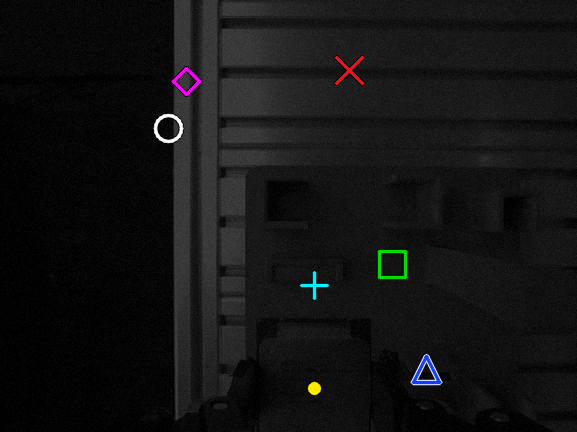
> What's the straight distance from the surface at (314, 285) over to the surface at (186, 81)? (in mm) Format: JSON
{"value_mm": 191}
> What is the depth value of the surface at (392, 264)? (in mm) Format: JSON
{"value_mm": 310}
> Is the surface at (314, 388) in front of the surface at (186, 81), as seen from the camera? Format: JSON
{"value": true}
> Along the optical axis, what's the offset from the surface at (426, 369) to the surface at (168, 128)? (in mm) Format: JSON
{"value_mm": 849}
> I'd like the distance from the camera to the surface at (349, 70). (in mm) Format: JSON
{"value_mm": 315}
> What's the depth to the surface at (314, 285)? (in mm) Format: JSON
{"value_mm": 309}
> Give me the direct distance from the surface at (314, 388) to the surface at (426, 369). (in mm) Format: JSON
{"value_mm": 174}
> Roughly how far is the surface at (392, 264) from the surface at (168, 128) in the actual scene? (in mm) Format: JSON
{"value_mm": 975}
